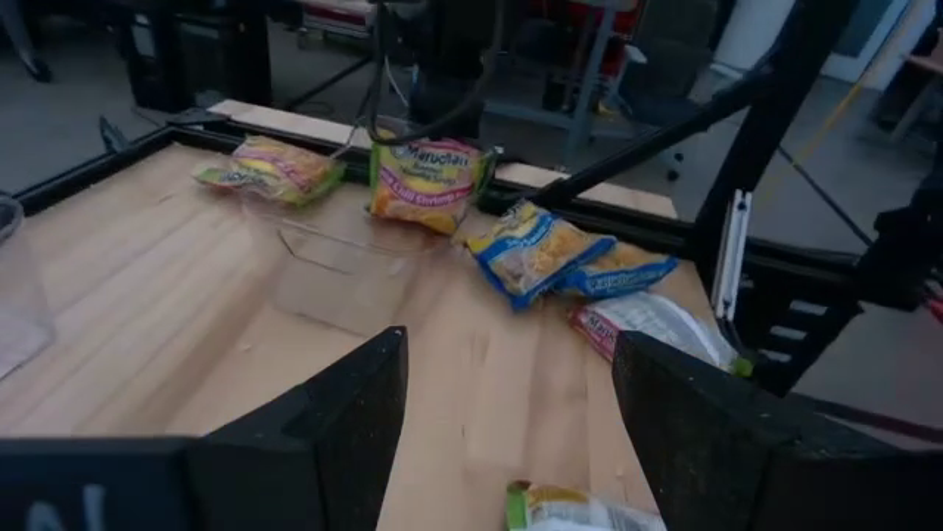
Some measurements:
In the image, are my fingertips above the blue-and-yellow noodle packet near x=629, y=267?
No.
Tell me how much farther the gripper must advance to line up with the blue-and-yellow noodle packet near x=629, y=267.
Roughly 15.0 inches ahead of the tips.
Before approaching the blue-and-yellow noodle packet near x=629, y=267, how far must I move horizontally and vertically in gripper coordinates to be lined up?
Shift 6.0 inches to the right and 4.5 inches down.
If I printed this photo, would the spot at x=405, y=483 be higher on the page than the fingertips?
No.
